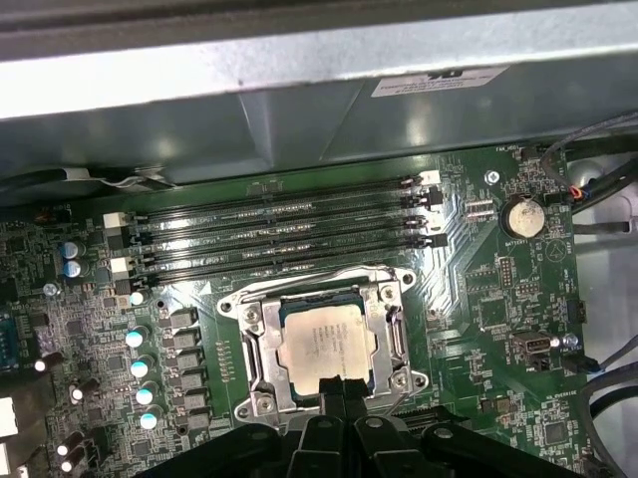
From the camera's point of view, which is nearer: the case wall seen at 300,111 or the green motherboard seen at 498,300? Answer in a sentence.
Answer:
It looks like the case wall is nearer.
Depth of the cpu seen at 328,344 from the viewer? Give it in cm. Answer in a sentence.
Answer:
The camera is 19.8 centimetres from the cpu seen at 328,344.
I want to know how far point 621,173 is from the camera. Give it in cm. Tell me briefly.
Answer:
Roughly 22.3 centimetres.
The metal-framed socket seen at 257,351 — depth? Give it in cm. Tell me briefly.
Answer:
Approximately 19.9 centimetres.
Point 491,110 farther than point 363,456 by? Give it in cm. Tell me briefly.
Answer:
2.8 centimetres more distance.
